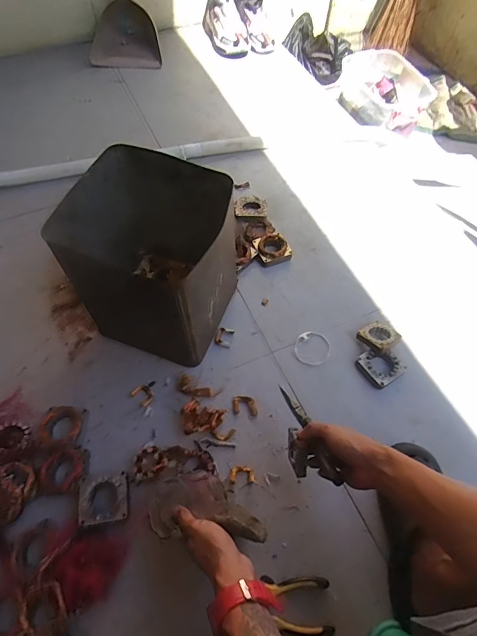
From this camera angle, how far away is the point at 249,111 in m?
1.451

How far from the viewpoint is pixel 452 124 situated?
1.618 m

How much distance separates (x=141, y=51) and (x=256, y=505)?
4.747 ft

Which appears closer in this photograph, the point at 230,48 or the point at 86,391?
the point at 86,391

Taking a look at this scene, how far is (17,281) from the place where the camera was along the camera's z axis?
906 mm

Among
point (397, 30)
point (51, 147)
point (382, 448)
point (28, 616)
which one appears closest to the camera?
point (382, 448)

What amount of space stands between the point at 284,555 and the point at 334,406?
0.272 meters

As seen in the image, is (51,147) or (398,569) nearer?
(398,569)

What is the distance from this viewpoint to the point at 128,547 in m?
0.627

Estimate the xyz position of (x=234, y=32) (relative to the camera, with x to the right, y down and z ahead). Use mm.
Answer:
(-16, -1012, 1412)

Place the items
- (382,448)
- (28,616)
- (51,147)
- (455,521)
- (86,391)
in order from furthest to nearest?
(51,147) → (86,391) → (28,616) → (382,448) → (455,521)

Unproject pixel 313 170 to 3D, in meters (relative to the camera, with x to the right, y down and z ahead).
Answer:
(0.251, -0.496, 1.341)

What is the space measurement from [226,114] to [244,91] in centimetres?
30.4

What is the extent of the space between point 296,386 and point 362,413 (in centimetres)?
13.4

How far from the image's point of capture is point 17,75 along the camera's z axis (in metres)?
1.297

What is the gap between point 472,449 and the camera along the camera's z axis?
2.425 ft

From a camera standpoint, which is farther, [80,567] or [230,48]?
[230,48]

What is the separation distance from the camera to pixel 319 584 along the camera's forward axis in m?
0.625

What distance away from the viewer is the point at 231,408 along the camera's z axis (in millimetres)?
759

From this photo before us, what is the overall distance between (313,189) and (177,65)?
0.639 m

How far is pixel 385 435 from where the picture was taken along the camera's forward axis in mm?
746

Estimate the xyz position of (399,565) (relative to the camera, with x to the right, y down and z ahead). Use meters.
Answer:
(0.244, 0.376, 0.607)

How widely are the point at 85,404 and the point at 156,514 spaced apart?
292 millimetres
